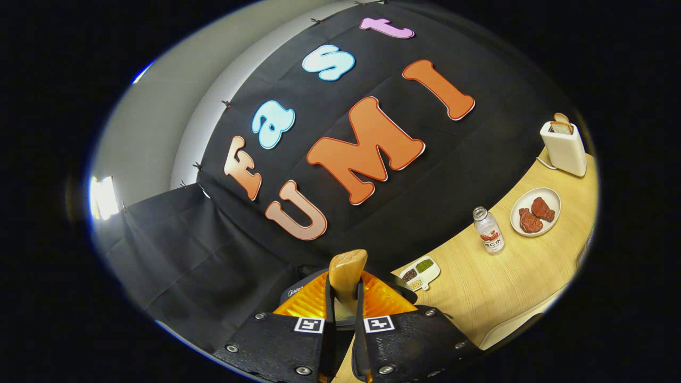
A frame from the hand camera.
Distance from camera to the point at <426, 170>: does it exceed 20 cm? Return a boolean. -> True
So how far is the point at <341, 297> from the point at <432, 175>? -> Approximately 58.6 cm
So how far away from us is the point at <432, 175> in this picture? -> Approximately 56.1 cm
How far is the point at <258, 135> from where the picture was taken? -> Approximately 69.6 cm
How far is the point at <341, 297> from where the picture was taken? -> Approximately 11.0 cm
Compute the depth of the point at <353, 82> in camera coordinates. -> Approximately 51.0 cm
